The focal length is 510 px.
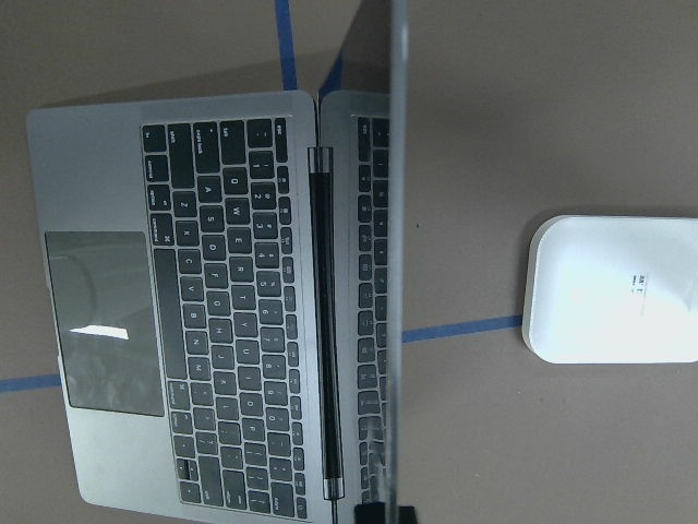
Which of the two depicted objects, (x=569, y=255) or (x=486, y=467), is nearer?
(x=569, y=255)

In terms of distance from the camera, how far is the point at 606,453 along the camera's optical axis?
43.9 cm

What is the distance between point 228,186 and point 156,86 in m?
0.085

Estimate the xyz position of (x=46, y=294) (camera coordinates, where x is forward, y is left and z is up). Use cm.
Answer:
(37.4, 22.4, -2.2)

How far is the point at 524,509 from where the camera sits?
442 millimetres

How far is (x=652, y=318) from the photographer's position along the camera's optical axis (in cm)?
41.1

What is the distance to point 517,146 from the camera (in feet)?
1.273

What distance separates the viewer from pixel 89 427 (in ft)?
1.264

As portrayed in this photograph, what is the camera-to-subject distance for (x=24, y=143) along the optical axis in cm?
35.6

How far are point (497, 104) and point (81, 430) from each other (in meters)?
0.402

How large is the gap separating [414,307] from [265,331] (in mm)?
121

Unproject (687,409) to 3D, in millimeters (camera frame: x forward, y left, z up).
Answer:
(439, -295, -127)

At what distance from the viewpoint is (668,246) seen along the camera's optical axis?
1.320 feet

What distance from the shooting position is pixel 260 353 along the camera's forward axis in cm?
35.9

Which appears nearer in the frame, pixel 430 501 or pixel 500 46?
pixel 500 46

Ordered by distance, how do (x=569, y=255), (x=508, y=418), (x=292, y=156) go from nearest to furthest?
(x=292, y=156)
(x=569, y=255)
(x=508, y=418)

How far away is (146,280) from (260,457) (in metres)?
0.155

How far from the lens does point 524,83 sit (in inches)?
14.97

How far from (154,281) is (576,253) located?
320 mm

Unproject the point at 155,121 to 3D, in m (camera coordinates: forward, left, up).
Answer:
(0.349, 0.134, 0.098)

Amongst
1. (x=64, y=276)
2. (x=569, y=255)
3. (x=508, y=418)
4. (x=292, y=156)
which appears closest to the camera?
(x=292, y=156)

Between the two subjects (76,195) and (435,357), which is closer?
(76,195)

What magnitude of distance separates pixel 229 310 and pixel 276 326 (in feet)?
0.116
